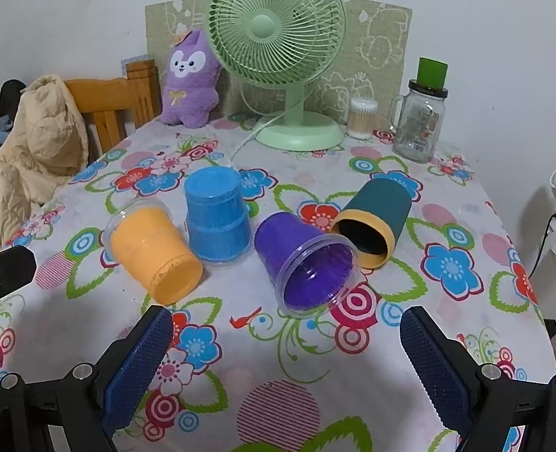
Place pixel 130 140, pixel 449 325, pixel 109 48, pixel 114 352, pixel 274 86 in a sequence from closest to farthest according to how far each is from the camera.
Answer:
pixel 114 352 → pixel 449 325 → pixel 274 86 → pixel 130 140 → pixel 109 48

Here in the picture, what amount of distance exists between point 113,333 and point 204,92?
0.489 metres

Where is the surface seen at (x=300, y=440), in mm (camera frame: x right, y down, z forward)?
(14, 148, 164)

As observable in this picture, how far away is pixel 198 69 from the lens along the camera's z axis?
1.701 feet

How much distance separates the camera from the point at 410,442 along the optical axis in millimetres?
154

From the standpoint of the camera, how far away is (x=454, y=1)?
378 mm

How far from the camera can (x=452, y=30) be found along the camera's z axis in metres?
0.421

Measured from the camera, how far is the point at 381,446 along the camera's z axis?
0.155 meters

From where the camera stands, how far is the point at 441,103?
0.413 metres

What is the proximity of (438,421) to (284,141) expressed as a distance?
0.455 m

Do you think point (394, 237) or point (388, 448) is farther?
point (394, 237)

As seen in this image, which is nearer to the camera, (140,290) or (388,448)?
(388,448)

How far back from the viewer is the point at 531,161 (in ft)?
1.728

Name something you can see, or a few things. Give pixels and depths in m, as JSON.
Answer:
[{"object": "fan", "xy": [277, 28], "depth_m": 0.336}]

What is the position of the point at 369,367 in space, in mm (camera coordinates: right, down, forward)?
(72, 112, 206)

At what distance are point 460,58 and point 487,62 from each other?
7.0 centimetres

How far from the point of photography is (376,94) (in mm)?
555

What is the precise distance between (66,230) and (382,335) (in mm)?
398
